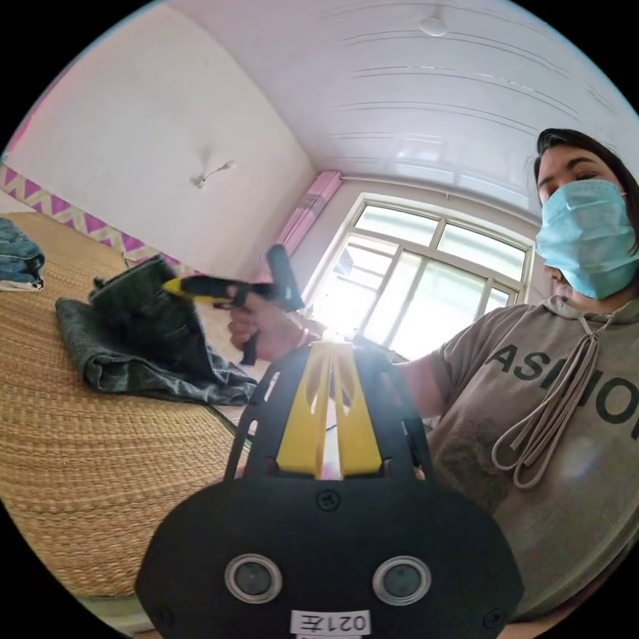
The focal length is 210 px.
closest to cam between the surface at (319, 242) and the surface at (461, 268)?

The surface at (461, 268) is closest.

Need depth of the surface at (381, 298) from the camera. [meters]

About 2.51 m from the camera.

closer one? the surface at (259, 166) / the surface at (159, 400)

It looks like the surface at (159, 400) is nearer.

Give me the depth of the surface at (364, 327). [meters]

It's about 2.49 m away.

